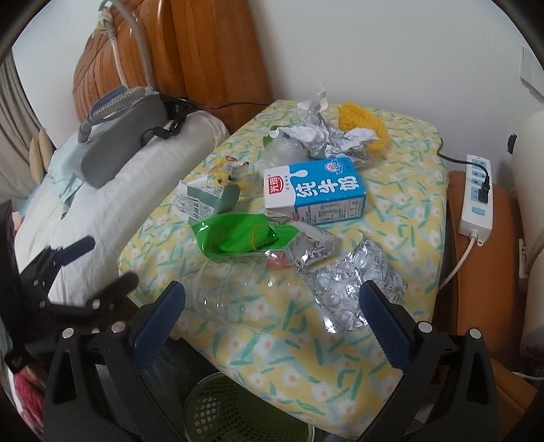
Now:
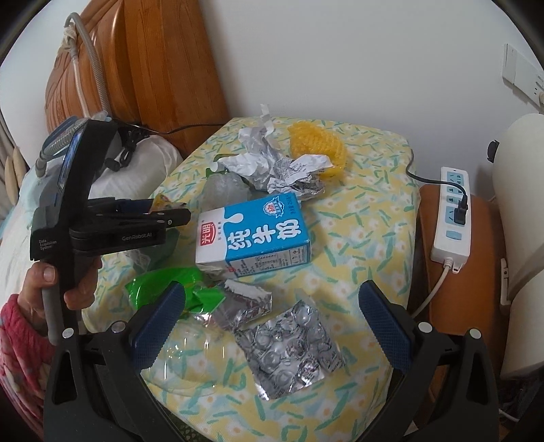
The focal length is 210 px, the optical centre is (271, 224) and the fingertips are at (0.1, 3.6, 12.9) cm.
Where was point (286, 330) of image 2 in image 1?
[345, 273]
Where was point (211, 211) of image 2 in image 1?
[276, 168]
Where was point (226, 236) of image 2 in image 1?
[293, 187]
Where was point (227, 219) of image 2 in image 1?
[292, 174]
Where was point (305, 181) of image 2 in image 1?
[358, 148]
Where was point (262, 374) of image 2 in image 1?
[327, 310]
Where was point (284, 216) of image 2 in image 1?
[344, 173]
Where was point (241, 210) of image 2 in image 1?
[305, 167]
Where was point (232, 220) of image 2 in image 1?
[297, 175]
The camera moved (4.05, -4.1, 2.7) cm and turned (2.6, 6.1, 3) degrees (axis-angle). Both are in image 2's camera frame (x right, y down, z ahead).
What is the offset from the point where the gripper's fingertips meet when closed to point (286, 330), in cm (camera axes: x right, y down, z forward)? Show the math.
Same point in image 1: (345, 273)
Lens distortion: too large to triangulate
Depth by eye ≈ 16.9 cm
Right of the camera ≈ 1.4 cm
Down from the camera ≈ 9.5 cm
Offset = (right, down, depth) - fingertips = (1.4, 9.5, 16.9) - (0.1, 3.6, 12.9) = (1.3, 5.9, 4.0) cm
Is that point where the fingertips would close? no
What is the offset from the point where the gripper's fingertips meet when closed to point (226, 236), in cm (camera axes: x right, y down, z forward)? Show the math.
Same point in image 1: (293, 187)
Lens distortion: small
Without the rotation = (293, 187) rotated by (-2.6, -6.1, -3) degrees = (269, 196)
Shift in x = 269 - 226 = 43 px
Pixels from centre = 269 - 271 = -2 px
Depth = (focal length · move right - pixels from centre · move ahead) / shift = (210 · 4.05 - (-2) · 2.7) / 43 = (850.5 - (-5.4)) / 43 = 855.9 / 43 = 19.9 cm
Right of the camera = (x - centre x) · depth / focal length = (226 - 271) · 19.9 / 210 = -4.3 cm
Down from the camera = (y - centre y) · depth / focal length = (236 - 224) · 19.9 / 210 = 1.1 cm
Offset = (right, down, depth) - fingertips = (-4.3, 1.1, 19.9) - (0.1, 3.6, 12.9) = (-4.4, -2.5, 7.0) cm
Is that point where the fingertips would close? no
